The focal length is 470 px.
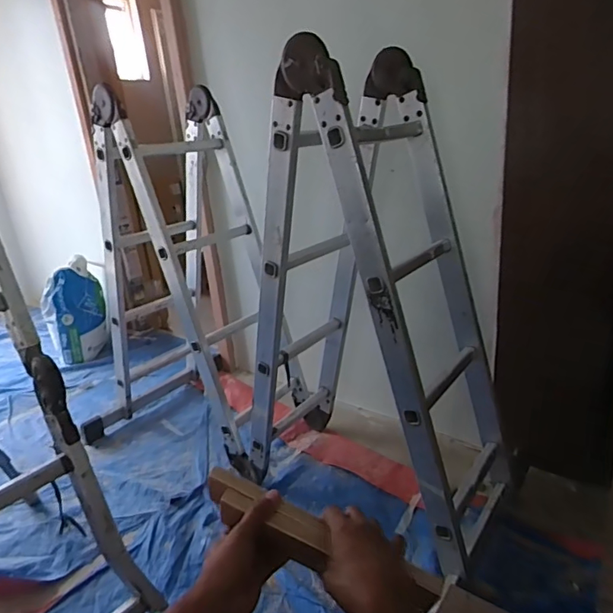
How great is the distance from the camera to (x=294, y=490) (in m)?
1.38

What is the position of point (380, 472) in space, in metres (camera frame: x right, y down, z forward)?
(0.213, 0.477, 1.346)

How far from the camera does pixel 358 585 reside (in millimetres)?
465

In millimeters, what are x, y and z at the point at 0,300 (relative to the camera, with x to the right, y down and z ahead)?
(-485, -10, 749)

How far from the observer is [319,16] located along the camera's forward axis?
158.8 centimetres

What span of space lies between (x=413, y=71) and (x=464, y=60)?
340 millimetres

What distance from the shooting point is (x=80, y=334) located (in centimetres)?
230.9

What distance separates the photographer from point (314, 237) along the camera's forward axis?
1.55m

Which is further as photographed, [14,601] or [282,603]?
[14,601]

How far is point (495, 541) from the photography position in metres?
1.04

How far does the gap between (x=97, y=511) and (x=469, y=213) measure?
3.519ft

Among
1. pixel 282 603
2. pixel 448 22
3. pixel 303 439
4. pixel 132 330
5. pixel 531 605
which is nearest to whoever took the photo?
pixel 531 605

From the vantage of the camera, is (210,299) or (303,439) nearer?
(303,439)

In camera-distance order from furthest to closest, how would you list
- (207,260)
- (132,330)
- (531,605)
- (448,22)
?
(132,330), (207,260), (448,22), (531,605)

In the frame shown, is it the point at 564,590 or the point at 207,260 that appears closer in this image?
the point at 564,590

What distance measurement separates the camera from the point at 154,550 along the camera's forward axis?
1.21 m

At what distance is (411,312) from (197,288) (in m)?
0.99

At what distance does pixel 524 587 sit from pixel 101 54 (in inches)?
101.65

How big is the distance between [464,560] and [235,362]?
53.32 inches

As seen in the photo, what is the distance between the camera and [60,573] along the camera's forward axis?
118.8 centimetres

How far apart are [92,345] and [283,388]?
1268 mm

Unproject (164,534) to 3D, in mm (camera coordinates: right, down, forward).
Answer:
(-370, 597, 1240)

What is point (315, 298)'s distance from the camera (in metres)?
1.42
